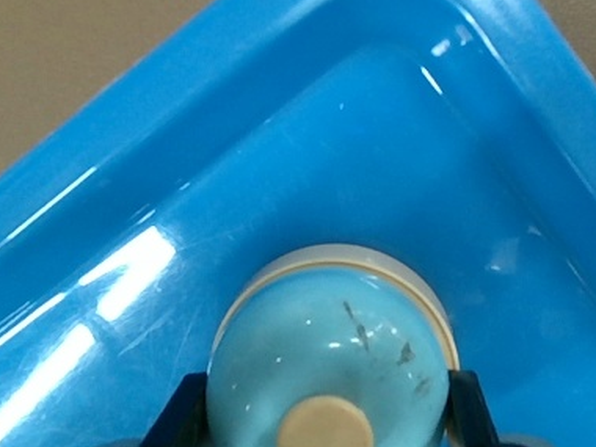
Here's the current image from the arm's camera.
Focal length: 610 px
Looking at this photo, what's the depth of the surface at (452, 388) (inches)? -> Around 5.6 in.
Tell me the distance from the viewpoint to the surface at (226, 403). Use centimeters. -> Estimated at 13.8 cm.
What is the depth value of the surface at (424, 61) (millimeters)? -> Around 148 mm.
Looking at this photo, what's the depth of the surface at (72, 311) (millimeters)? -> That's 176 mm.
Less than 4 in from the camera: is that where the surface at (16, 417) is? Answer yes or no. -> No
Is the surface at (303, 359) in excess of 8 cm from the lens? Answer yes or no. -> Yes
